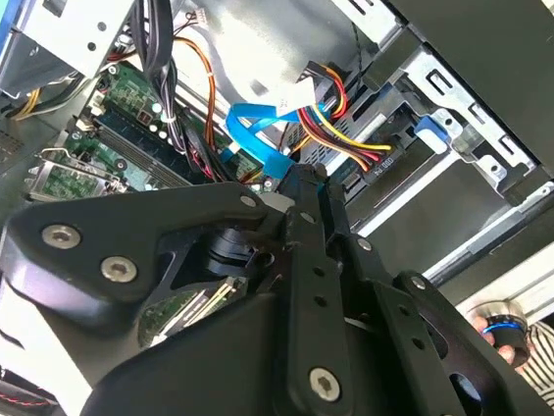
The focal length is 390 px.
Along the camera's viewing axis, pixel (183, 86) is 328 mm out.
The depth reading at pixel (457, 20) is 142 mm.
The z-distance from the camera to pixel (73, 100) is 336 mm.
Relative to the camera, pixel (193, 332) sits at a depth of 69 mm.
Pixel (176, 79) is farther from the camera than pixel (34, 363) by 186 mm.
